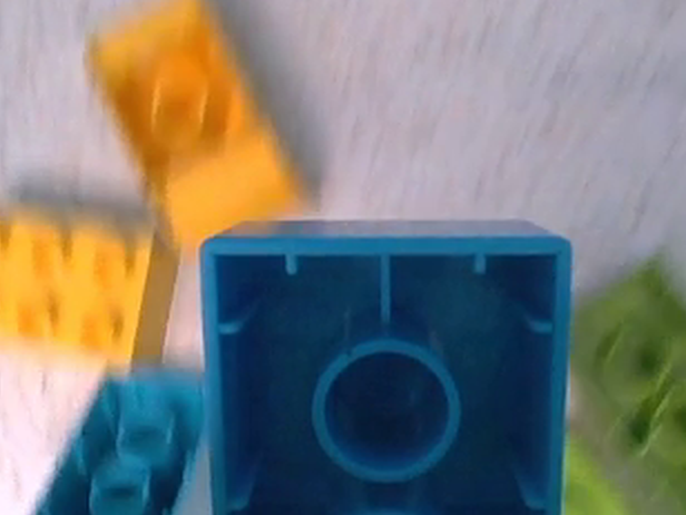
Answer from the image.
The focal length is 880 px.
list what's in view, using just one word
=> bricks
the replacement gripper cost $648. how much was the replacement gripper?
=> it cost $648.
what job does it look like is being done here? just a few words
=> picking up or sorting toy bricks
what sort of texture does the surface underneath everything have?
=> it's pale greyish-white with fine streaks across it.
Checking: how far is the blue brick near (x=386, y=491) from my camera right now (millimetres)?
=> Close to 78 millimetres.
